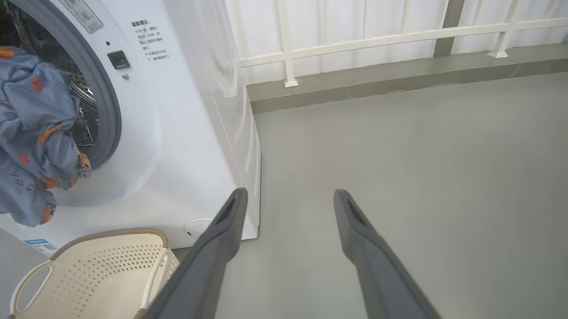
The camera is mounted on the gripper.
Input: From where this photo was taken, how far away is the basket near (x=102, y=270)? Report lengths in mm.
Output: The depth is 505 millimeters.
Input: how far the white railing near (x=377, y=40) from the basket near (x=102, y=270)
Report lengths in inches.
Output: About 51.2 inches apart.
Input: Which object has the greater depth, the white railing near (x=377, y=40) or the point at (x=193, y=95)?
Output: My answer is the white railing near (x=377, y=40).
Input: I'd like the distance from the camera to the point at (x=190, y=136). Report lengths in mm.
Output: 342 millimeters or so.
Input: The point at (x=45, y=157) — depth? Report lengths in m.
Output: Roughly 0.302 meters.
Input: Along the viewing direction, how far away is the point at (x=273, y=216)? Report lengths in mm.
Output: Looks like 590 millimeters.
